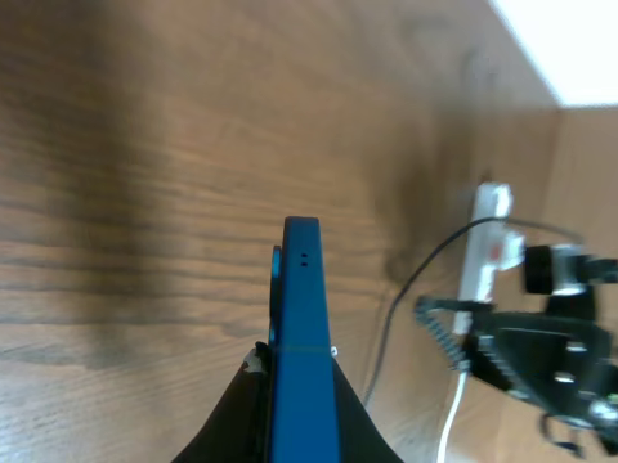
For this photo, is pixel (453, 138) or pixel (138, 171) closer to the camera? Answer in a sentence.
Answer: Comparing pixel (453, 138) with pixel (138, 171), the nearer to the camera is pixel (138, 171).
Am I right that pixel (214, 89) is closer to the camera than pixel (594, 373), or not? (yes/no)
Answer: Yes.
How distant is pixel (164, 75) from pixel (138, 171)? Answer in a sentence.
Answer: Pixel (138, 171) and pixel (164, 75) are 4.8 cm apart.
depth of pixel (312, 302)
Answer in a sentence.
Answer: The depth at pixel (312, 302) is 8.7 cm.
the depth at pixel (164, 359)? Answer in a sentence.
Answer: From where the picture was taken, pixel (164, 359) is about 22.3 cm away.
